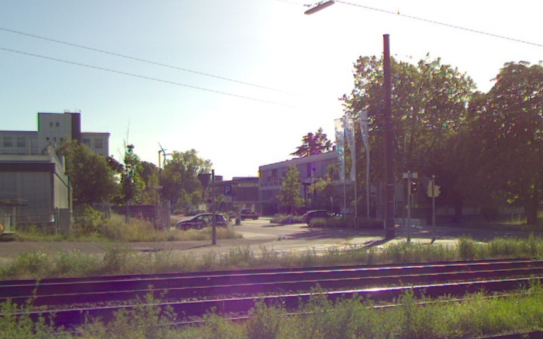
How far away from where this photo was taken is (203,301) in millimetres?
8836

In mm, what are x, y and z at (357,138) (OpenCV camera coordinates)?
(8814, -2995, 62605)

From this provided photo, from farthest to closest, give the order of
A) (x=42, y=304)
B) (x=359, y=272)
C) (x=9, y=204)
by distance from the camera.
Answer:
(x=9, y=204) → (x=359, y=272) → (x=42, y=304)

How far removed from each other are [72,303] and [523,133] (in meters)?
42.2

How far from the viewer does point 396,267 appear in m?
14.5

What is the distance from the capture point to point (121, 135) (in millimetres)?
33270

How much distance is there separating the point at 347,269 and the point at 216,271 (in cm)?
296

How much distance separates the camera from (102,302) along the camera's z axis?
29.1 feet

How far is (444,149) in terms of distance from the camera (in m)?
50.8

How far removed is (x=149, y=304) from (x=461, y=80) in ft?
197

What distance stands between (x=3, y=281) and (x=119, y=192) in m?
22.0

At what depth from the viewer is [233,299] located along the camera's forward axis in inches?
360

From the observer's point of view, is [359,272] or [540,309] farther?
[359,272]

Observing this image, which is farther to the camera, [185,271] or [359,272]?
[359,272]

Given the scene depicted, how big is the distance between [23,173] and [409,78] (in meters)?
37.5

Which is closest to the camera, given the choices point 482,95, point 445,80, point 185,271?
point 185,271

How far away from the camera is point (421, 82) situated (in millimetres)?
62307

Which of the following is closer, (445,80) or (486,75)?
(486,75)

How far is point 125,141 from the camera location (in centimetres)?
3286

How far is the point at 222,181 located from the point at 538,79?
89.4 ft

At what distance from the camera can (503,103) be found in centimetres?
5024

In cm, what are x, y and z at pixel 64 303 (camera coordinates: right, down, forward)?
(-290, 181, 868)

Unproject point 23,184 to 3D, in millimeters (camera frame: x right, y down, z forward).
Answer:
(-17511, 1053, 44415)
